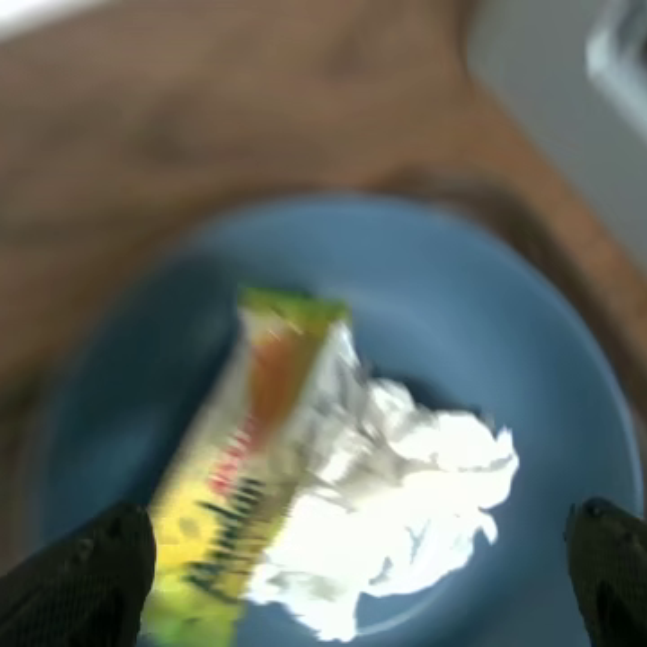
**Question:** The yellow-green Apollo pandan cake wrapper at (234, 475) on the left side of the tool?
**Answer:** yep

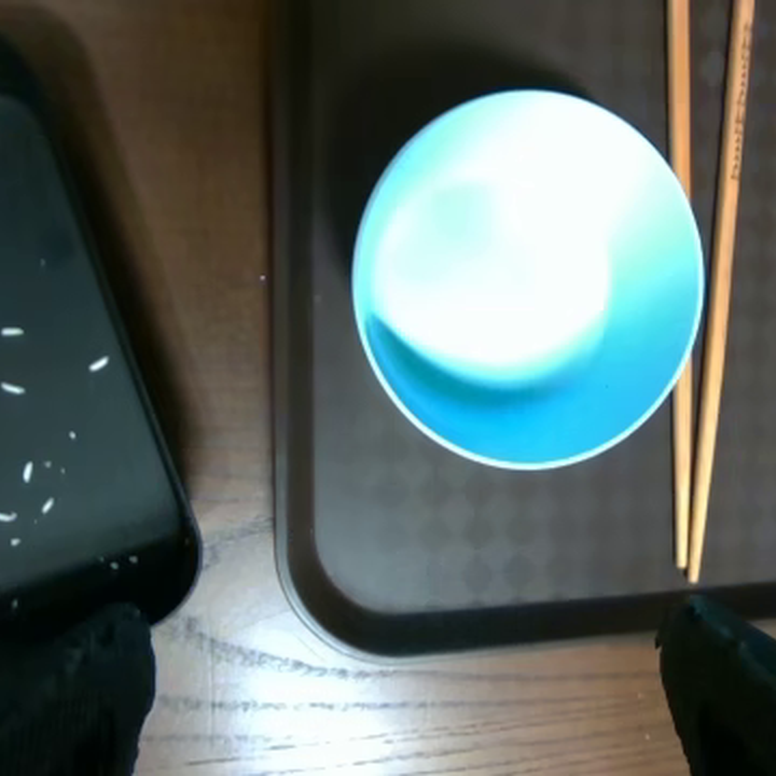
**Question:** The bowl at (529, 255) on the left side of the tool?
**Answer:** nope

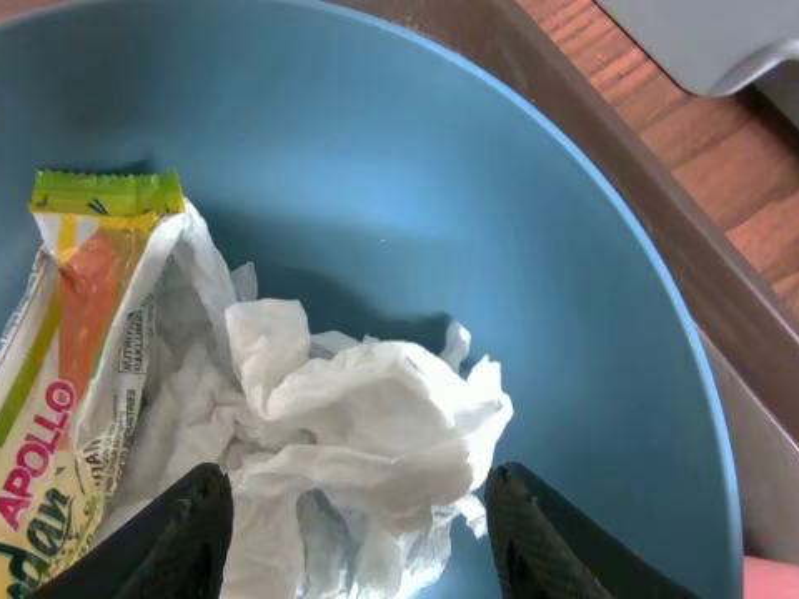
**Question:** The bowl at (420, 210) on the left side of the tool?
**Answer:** nope

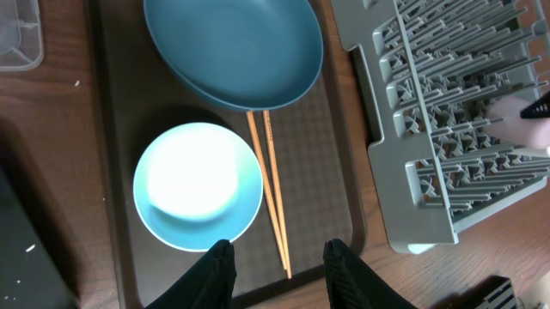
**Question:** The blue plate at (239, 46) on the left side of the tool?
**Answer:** yep

